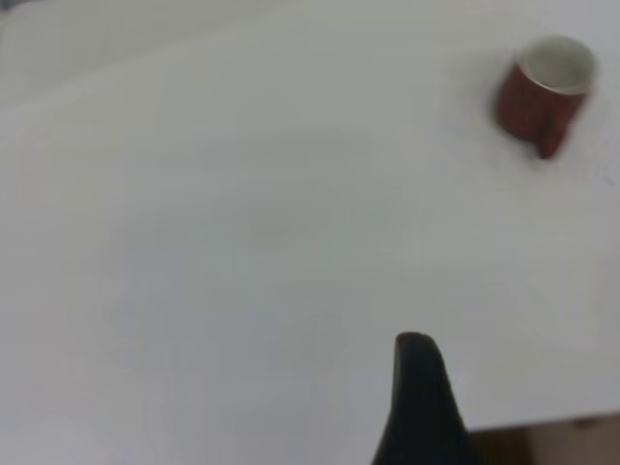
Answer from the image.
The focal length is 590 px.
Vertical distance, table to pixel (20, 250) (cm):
0
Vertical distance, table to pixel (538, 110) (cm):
8
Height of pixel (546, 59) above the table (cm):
9
